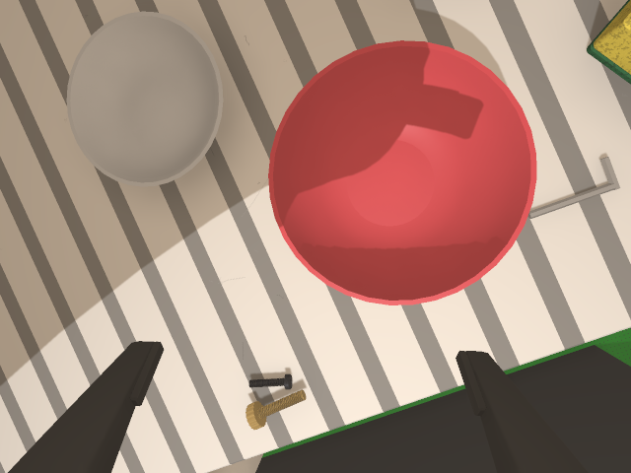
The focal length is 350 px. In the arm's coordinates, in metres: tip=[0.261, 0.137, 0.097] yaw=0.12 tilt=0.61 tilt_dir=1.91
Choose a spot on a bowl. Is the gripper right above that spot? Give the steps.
Bowl: pixel (402, 172)
Going straight down, the gripper lands at: (340, 275)
Error right in the picture ≈ 0.040 m
Error up in the picture ≈ 0.070 m
Picture right, in the arm's axes = (cos(yaw), sin(yaw)) = (cos(0.12), sin(0.12)) = (0.993, 0.120)
Picture up, in the arm's axes = (-sin(yaw), cos(yaw)) = (-0.120, 0.993)
Move = error right * picture right + error up * picture up = 0.040 * (0.993, 0.120) + 0.070 * (-0.120, 0.993) = (0.031, 0.074) m
New position = tip + move = (0.261, 0.137) + (0.031, 0.074) = (0.292, 0.211) m
Distance to move = sqrt(0.031^2 + 0.074^2) = 0.080 m
Lined up (within 0.02 m)? 0.080 >= 0.02, so no
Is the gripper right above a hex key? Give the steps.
Hex key: pixel (583, 195)
Going straight down, the gripper lands at: (340, 275)
Error right in the picture ≈ 0.158 m
Error up in the picture ≈ 0.056 m
Picture right, in the arm's axes = (cos(yaw), sin(yaw)) = (cos(0.12), sin(0.12)) = (0.993, 0.120)
Picture up, in the arm's axes = (-sin(yaw), cos(yaw)) = (-0.120, 0.993)
Move = error right * picture right + error up * picture up = 0.158 * (0.993, 0.120) + 0.056 * (-0.120, 0.993) = (0.150, 0.075) m
New position = tip + move = (0.261, 0.137) + (0.150, 0.075) = (0.411, 0.212) m
Distance to move = sqrt(0.150^2 + 0.075^2) = 0.168 m
Lined up (within 0.02 m)? 0.168 >= 0.02, so no
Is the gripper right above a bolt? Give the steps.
Bolt: pixel (273, 382)
Going straight down, the gripper lands at: (340, 275)
Error right in the picture ≈ -0.052 m
Error up in the picture ≈ -0.094 m
Picture right, in the arm's axes = (cos(yaw), sin(yaw)) = (cos(0.12), sin(0.12)) = (0.993, 0.120)
Picture up, in the arm's axes = (-sin(yaw), cos(yaw)) = (-0.120, 0.993)
Move = error right * picture right + error up * picture up = -0.052 * (0.993, 0.120) + (-0.094) * (-0.120, 0.993) = (-0.040, -0.100) m
New position = tip + move = (0.261, 0.137) + (-0.040, -0.100) = (0.221, 0.037) m
Distance to move = sqrt((-0.040)^2 + (-0.100)^2) = 0.108 m
Lined up (within 0.02 m)? 0.108 >= 0.02, so no
